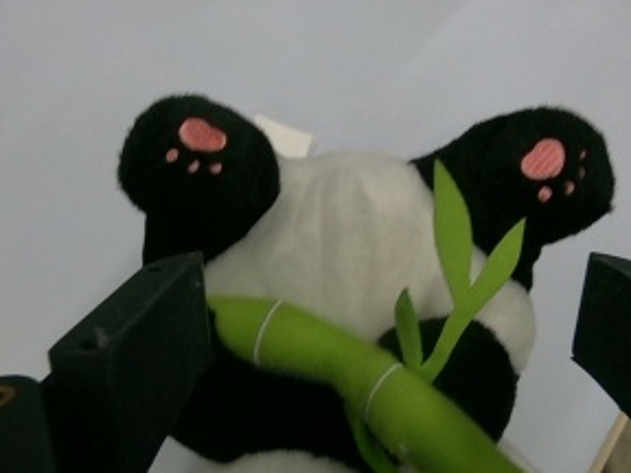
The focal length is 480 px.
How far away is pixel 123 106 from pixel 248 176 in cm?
18.3

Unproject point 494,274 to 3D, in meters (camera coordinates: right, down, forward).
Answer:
(0.050, 0.011, 0.128)

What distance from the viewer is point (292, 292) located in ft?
0.482

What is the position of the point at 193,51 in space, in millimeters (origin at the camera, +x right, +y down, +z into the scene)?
(-74, -114, 299)

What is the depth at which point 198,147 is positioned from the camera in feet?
0.462

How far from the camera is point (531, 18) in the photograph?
292mm

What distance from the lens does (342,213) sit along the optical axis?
0.151 meters

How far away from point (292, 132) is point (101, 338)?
8.79 inches

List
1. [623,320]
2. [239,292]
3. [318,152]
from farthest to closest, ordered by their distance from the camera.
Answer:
[318,152], [239,292], [623,320]

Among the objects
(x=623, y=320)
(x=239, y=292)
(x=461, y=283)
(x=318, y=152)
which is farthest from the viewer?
(x=318, y=152)

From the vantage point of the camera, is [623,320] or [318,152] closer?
[623,320]

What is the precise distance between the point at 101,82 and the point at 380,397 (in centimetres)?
26.7

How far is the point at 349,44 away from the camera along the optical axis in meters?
0.294

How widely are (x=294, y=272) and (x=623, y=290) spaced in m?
0.091

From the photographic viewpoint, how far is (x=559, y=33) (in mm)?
287

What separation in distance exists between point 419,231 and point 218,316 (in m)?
0.067

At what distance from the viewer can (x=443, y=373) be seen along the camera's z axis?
0.417 feet

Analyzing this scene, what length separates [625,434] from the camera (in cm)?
31.2

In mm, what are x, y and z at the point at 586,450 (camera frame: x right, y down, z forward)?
(131, 103, 218)

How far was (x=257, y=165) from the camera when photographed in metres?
0.148

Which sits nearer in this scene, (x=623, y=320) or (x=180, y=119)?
(x=623, y=320)

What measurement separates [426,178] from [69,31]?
267mm
